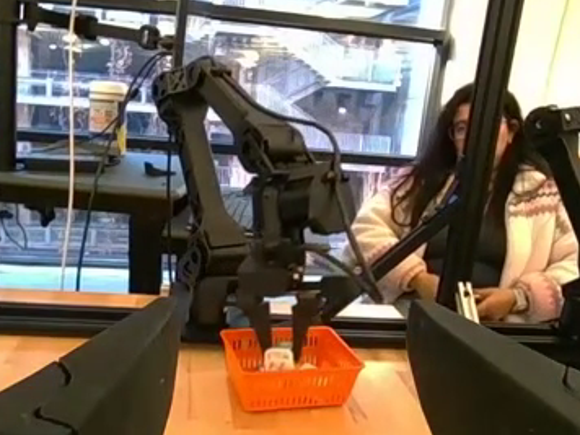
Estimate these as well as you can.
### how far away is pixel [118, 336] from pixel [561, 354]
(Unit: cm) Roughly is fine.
95 cm

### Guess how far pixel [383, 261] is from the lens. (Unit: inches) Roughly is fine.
31 in

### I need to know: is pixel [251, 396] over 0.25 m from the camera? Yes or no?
Yes

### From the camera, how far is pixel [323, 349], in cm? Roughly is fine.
73 cm

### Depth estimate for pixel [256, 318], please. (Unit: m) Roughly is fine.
0.64 m

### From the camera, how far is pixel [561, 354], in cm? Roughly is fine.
89 cm

